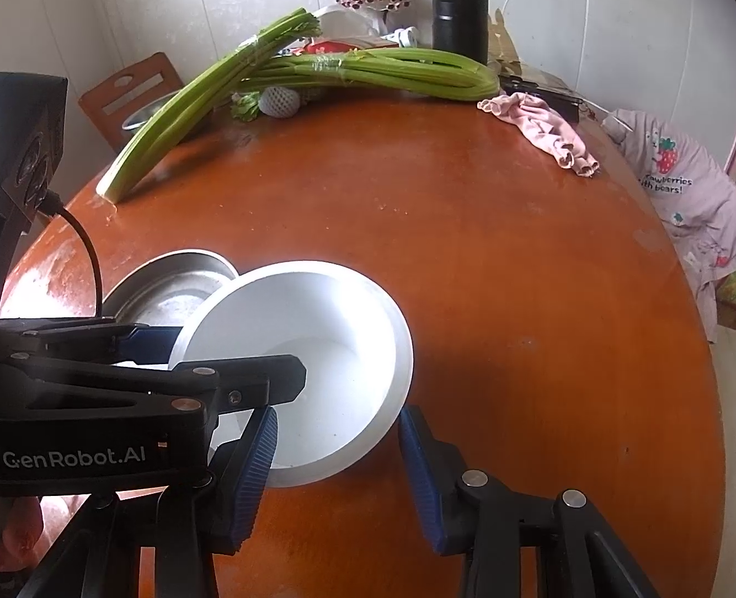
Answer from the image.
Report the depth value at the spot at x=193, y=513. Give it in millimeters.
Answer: I'd estimate 56 millimeters.
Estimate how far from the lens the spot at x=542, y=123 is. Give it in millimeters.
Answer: The depth is 351 millimeters.
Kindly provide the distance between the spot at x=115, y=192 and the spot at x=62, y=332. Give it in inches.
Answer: About 13.2 inches.
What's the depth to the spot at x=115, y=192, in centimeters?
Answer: Depth: 32.8 centimeters.
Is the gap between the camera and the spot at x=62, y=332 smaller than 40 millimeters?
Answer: nope
